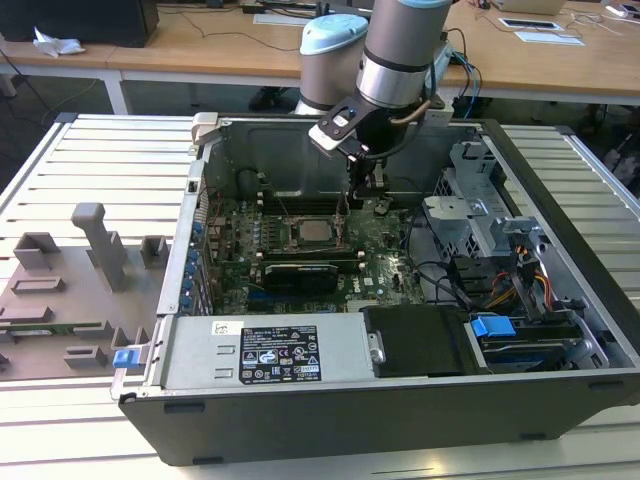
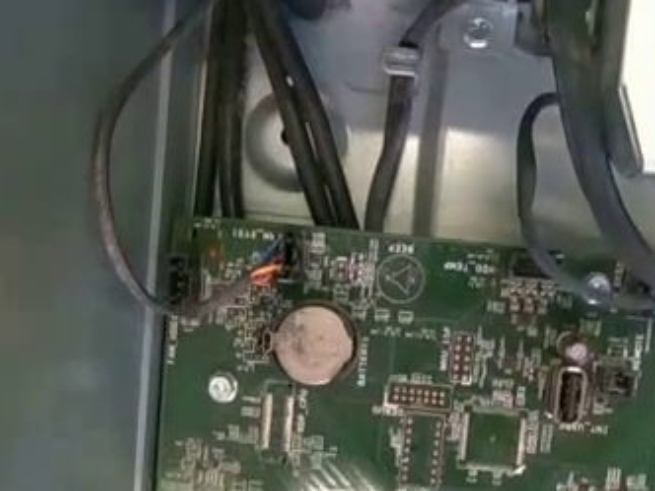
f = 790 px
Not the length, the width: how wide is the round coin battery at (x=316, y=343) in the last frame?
2.2 cm

